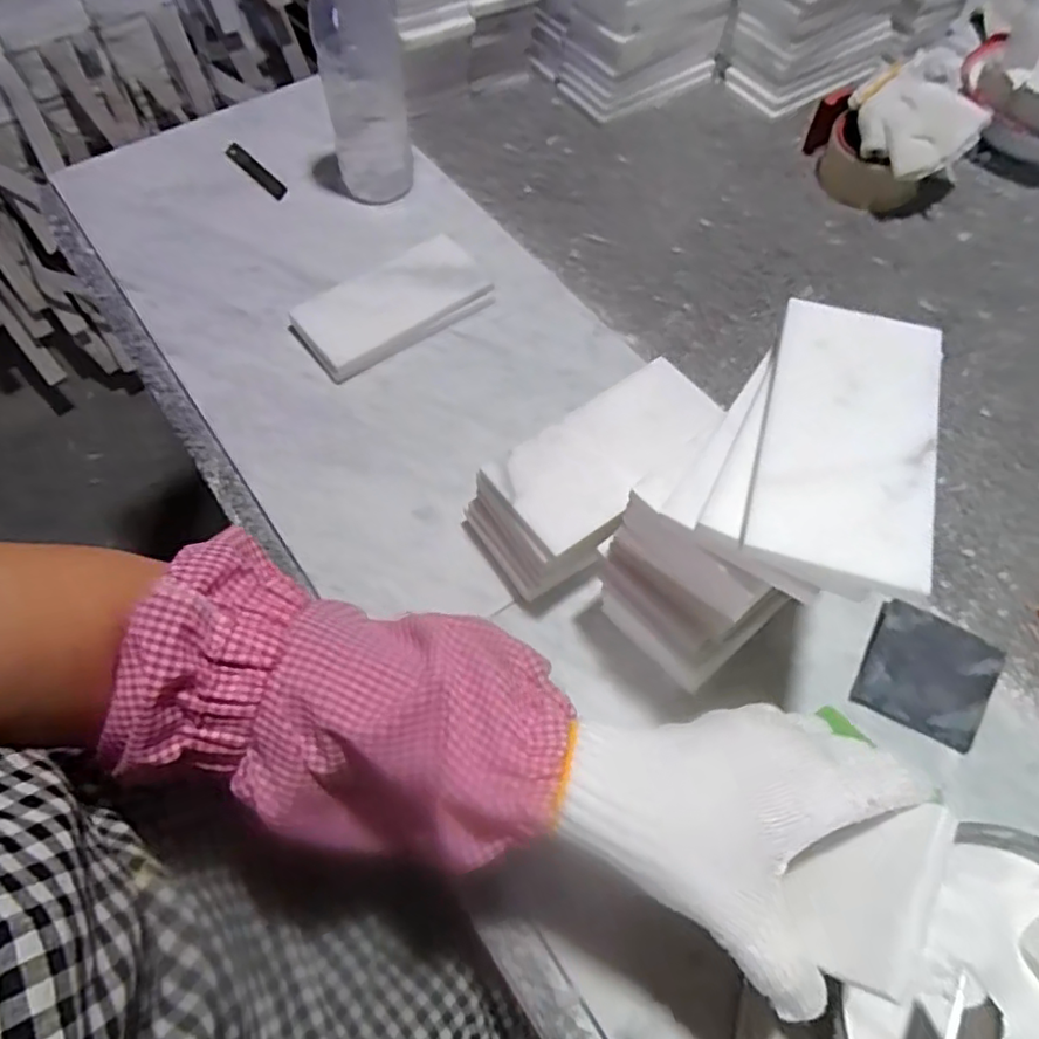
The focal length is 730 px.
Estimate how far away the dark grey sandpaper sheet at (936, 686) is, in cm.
43.6
